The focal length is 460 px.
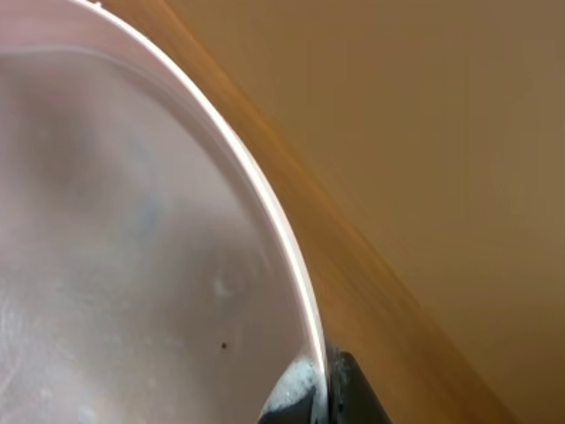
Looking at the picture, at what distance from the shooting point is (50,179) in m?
0.129

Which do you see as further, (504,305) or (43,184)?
(504,305)

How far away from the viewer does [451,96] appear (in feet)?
1.745

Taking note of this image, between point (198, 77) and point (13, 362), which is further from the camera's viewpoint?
point (198, 77)

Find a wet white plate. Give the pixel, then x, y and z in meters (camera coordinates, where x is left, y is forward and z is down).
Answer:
(59, 234), at (0.060, 0.130, 0.006)

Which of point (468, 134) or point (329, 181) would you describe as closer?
point (468, 134)

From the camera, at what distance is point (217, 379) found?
114 millimetres

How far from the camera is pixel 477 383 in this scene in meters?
0.765

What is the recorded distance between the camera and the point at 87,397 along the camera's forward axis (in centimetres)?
13.3

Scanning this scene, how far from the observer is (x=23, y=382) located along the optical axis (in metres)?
0.140

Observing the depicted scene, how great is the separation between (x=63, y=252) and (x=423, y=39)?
48.3 centimetres

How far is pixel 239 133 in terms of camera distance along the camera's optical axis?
0.598 meters

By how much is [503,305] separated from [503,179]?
0.222 metres

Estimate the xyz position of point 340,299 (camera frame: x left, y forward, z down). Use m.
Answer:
(-0.077, 0.599, 0.114)

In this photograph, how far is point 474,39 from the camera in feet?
1.598

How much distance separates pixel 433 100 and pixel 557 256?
282 millimetres

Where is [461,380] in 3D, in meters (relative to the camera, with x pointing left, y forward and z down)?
(-0.294, 0.734, 0.276)

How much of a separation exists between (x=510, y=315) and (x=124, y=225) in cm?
70.7
